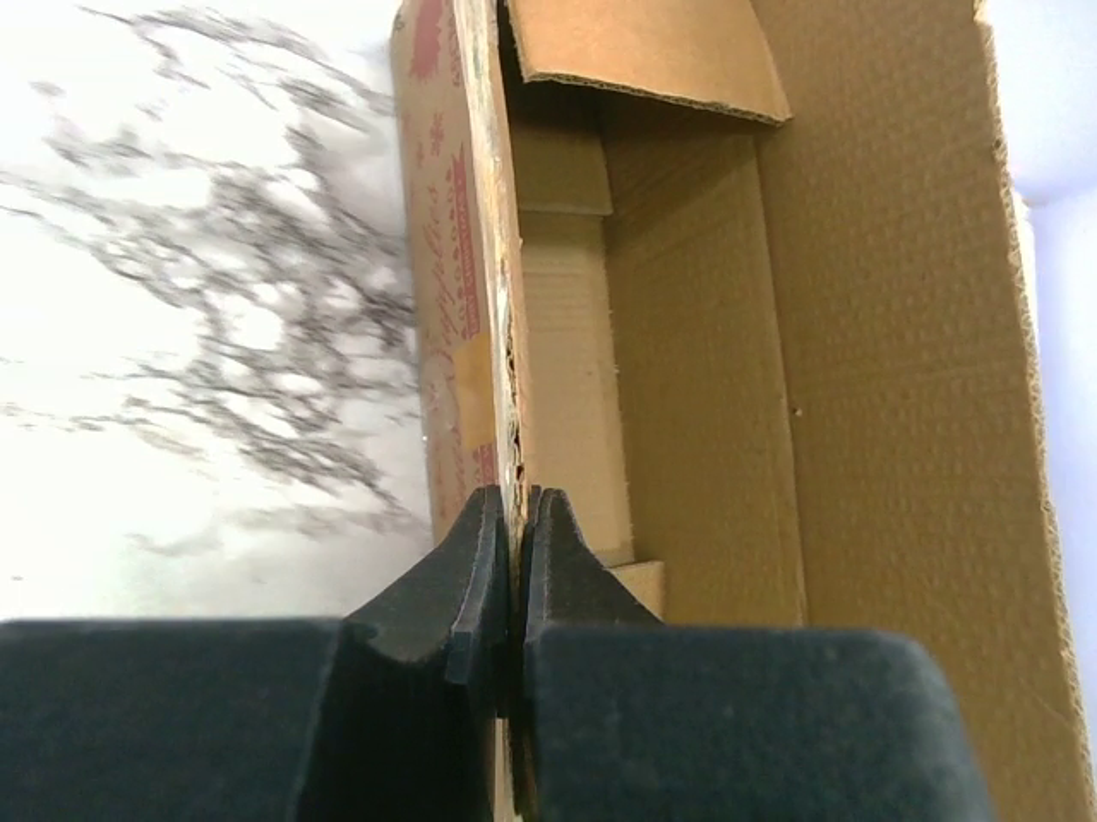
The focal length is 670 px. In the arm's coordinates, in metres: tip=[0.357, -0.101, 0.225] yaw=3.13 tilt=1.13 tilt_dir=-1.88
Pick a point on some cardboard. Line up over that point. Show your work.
Cardboard: pixel (744, 329)
Going straight down, the gripper lands at: (305, 520)
Offset right in the picture ~ 0.154 m
Offset up in the picture ~ 0.085 m
Picture right, in the arm's axes = (cos(yaw), sin(yaw)) = (cos(3.13), sin(3.13)) = (-1.000, 0.012)
Picture up, in the arm's axes = (-sin(yaw), cos(yaw)) = (-0.012, -1.000)
Move = offset right * picture right + offset up * picture up = 0.154 * (-1.000, 0.012) + 0.085 * (-0.012, -1.000) = (-0.155, -0.083) m
Target = tip + move = (0.357, -0.101) + (-0.155, -0.083) = (0.202, -0.184) m
Distance to move = sqrt((-0.155)**2 + (-0.083)**2) = 0.176 m
Lined up to begin with (within 0.02 m)? 0.176 >= 0.02, so no
